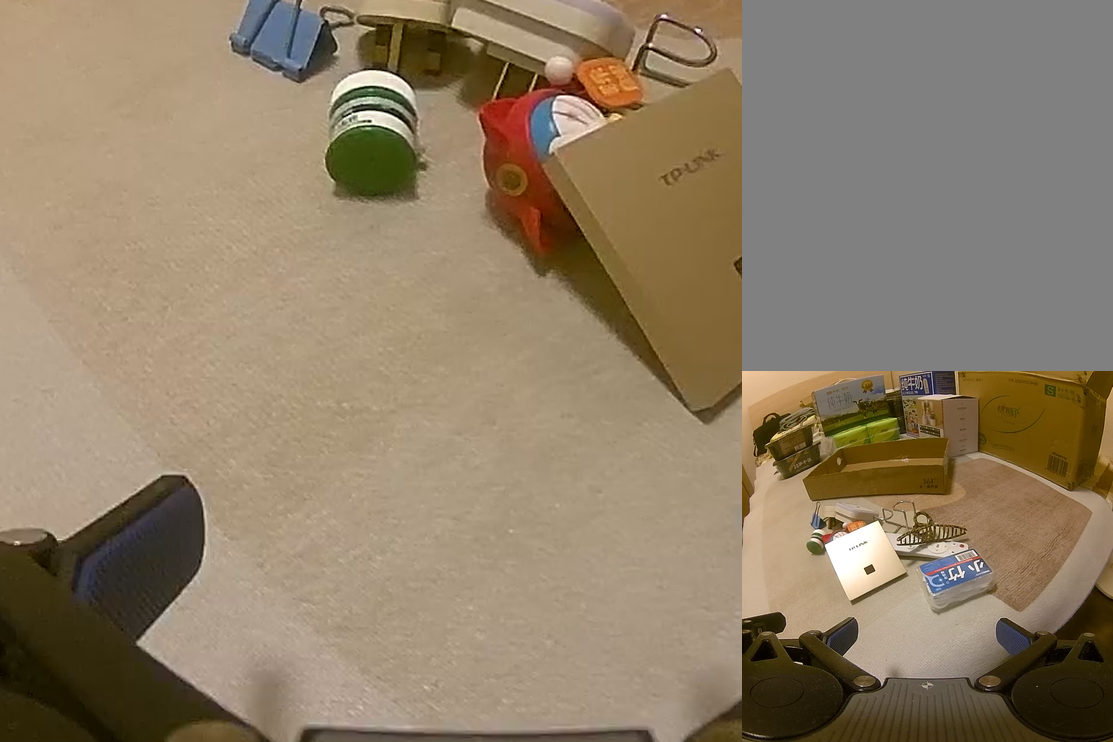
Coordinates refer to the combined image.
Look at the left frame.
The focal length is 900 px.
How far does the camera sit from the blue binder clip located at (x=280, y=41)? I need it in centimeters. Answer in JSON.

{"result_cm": 34.4}

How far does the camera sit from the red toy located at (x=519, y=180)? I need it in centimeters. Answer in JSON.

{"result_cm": 27.9}

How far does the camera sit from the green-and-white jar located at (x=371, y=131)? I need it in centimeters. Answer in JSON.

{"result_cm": 28.7}

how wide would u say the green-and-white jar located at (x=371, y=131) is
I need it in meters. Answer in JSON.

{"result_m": 0.030}

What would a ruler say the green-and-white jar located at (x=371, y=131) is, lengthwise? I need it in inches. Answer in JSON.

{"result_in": 1.7}

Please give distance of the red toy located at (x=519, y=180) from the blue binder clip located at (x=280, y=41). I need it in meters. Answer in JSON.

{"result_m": 0.129}

